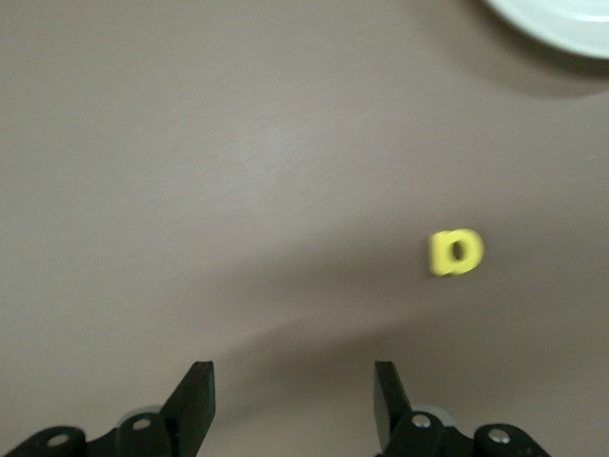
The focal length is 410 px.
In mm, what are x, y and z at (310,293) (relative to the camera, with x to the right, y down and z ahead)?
(4, 37, 233)

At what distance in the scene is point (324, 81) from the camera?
22.7 centimetres

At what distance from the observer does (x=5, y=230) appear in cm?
23.8

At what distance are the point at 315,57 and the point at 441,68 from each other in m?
0.071

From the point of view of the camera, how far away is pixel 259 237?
23.3 centimetres

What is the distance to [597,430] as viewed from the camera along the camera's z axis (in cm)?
23.0

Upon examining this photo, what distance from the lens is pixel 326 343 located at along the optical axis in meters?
0.234

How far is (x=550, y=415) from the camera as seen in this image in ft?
0.758

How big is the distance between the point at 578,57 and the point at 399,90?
10.2 cm

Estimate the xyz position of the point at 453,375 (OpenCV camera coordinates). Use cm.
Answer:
(8.6, 8.5, 23.2)

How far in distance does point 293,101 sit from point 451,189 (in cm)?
10.1

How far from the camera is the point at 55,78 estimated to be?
0.233 meters

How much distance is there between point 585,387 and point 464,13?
0.737 feet

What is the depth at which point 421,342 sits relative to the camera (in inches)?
9.13

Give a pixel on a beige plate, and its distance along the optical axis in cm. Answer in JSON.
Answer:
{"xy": [569, 11], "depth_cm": 21.1}
